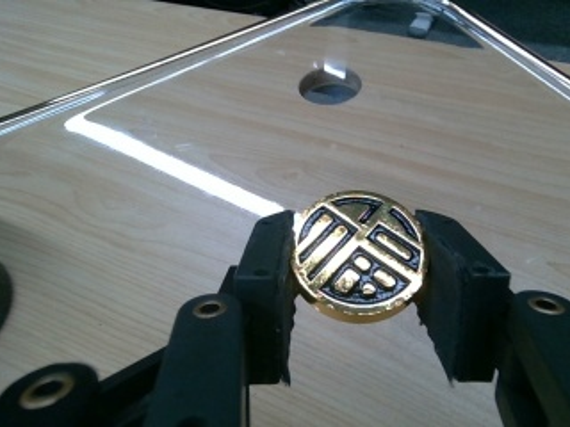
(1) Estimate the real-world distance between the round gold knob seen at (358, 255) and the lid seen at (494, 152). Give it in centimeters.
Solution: 19.9 cm
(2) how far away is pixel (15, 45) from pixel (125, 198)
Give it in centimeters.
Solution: 27.3 cm
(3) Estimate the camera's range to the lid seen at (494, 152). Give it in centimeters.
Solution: 24.1 cm
